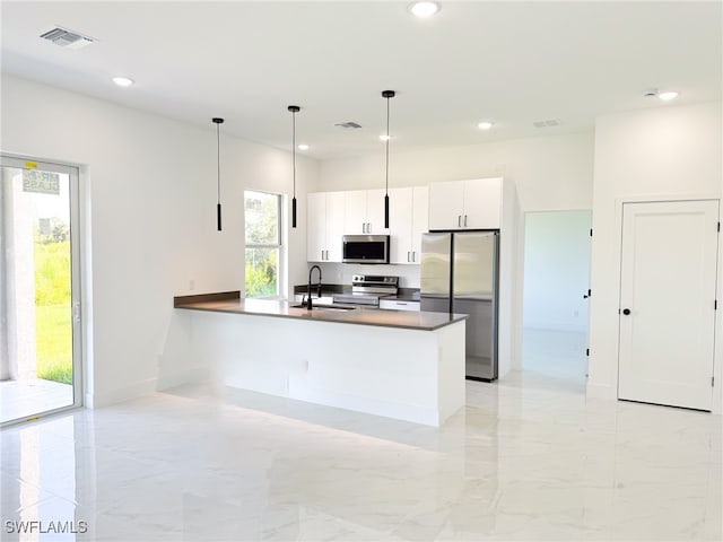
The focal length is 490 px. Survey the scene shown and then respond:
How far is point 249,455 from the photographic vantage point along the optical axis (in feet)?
11.6

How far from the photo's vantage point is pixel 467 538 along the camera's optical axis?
2516mm

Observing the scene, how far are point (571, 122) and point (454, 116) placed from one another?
1.27m

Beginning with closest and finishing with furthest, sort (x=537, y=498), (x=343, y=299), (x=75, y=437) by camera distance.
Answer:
(x=537, y=498) → (x=75, y=437) → (x=343, y=299)

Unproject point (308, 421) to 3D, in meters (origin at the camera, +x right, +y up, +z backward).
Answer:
(-0.45, -1.31, -4.27)

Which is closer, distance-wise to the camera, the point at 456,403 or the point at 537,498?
the point at 537,498

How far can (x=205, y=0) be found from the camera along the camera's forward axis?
269 cm

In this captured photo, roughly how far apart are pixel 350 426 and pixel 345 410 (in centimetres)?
41

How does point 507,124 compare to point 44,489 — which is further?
point 507,124

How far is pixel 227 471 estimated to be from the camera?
3273 millimetres

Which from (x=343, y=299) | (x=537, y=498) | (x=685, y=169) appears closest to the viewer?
(x=537, y=498)

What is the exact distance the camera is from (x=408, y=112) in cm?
483

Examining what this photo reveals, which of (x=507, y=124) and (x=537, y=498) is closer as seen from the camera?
(x=537, y=498)

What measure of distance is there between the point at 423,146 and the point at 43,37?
4.29 m

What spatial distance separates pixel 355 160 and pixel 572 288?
4822 millimetres

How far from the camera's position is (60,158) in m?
4.29

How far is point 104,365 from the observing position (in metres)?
4.66

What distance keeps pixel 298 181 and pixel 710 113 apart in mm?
4803

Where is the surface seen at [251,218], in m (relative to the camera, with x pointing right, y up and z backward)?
(-1.42, 0.68, -6.38)

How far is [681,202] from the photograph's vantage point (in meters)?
4.60

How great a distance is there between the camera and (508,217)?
584 centimetres

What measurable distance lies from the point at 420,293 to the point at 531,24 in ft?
11.5

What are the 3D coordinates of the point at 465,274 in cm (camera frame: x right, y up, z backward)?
(121, -5, -573)
